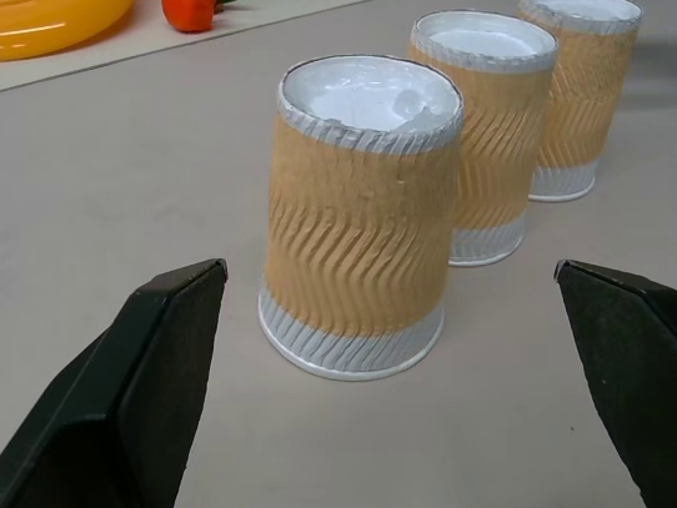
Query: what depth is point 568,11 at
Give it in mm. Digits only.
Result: 204
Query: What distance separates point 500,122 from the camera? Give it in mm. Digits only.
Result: 177
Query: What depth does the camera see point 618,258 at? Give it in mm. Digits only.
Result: 210
